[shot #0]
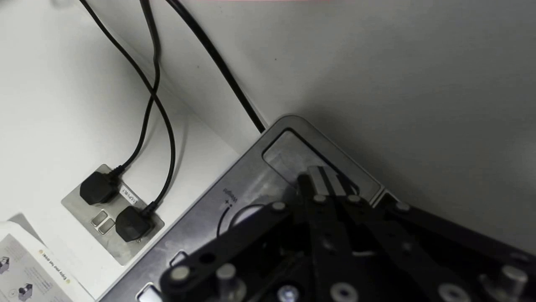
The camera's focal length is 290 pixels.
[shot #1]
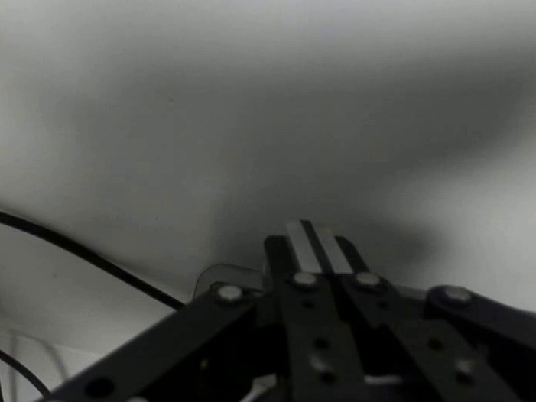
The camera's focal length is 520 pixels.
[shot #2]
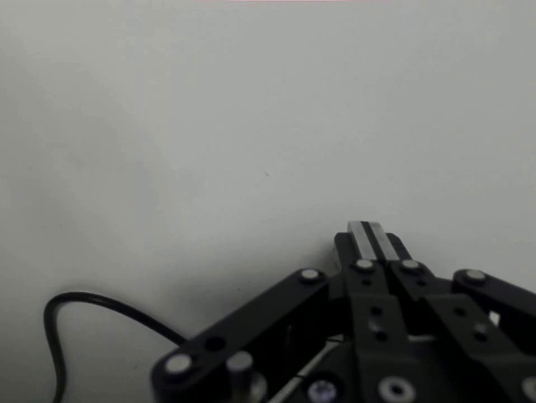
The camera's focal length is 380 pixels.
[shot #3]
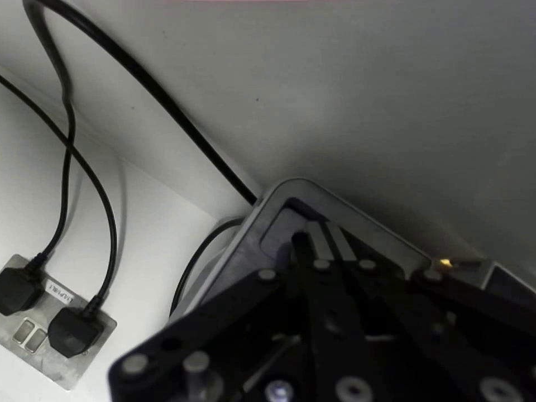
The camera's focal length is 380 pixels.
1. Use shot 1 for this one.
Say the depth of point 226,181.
About 23.7 cm.
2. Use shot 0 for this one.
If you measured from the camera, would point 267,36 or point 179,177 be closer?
It's point 267,36.
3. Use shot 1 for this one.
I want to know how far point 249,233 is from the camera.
Around 27.5 cm.
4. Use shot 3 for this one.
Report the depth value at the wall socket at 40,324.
The depth is 42.5 cm.
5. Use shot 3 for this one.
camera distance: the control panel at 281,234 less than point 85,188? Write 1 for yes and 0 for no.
1
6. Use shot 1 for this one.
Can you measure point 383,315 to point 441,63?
8.8 cm or so.
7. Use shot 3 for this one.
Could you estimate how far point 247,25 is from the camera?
Its depth is about 13.3 cm.
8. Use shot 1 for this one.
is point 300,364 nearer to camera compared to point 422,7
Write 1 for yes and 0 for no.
1
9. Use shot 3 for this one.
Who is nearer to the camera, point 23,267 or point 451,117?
Point 451,117.
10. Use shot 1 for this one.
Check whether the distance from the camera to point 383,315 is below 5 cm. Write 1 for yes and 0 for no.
0
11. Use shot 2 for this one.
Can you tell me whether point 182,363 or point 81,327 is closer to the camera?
Point 182,363 is the nearer one.
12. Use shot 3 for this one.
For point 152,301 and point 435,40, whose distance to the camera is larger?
The more distant is point 152,301.
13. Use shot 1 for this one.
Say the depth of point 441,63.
About 16.8 cm.
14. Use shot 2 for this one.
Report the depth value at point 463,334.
8.6 cm.
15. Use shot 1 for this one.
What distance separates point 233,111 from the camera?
It's 19.8 cm away.
